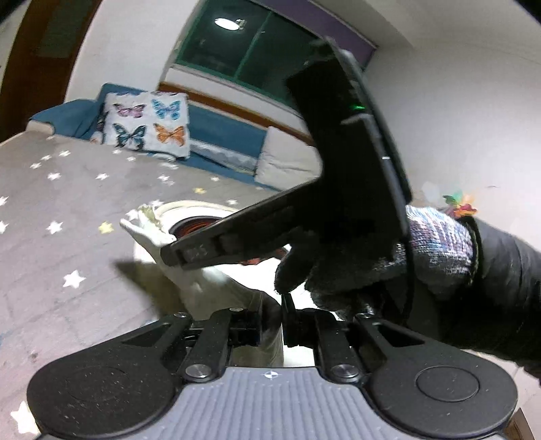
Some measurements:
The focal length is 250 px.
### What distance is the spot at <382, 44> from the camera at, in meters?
2.299 meters.

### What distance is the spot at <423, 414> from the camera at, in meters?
0.037 meters.

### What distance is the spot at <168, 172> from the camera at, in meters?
0.562 meters.

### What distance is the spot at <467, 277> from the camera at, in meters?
0.117 meters.

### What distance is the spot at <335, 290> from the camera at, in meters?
0.139 meters.

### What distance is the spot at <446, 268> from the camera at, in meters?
0.115 meters.

